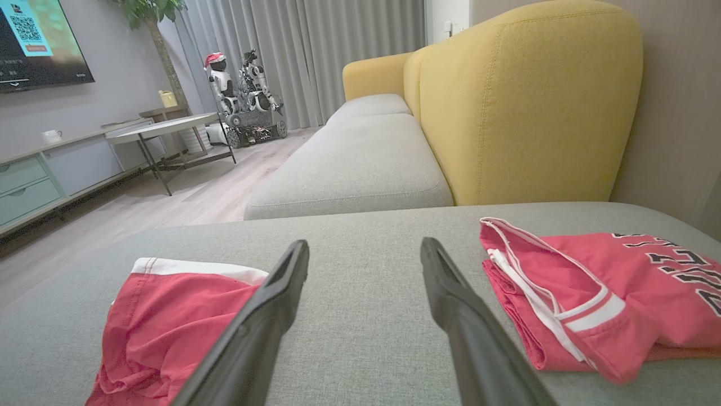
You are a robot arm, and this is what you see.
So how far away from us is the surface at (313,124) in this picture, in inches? 149.0in
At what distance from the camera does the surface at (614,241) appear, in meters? 0.293m
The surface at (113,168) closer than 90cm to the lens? Nope
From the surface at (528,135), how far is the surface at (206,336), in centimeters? 60.0cm
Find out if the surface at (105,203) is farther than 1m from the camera Yep
